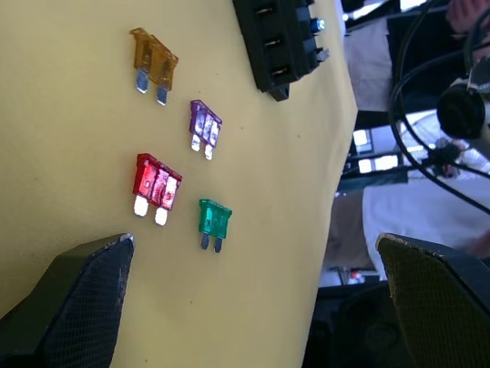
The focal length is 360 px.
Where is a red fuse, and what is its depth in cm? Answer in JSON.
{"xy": [158, 182], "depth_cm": 11.8}
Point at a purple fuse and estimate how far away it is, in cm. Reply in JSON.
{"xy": [206, 123], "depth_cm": 15.0}
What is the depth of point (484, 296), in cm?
6.3
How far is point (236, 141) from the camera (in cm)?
17.9
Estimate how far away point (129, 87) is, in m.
0.114
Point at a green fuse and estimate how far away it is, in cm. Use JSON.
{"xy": [216, 216], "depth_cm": 14.6}
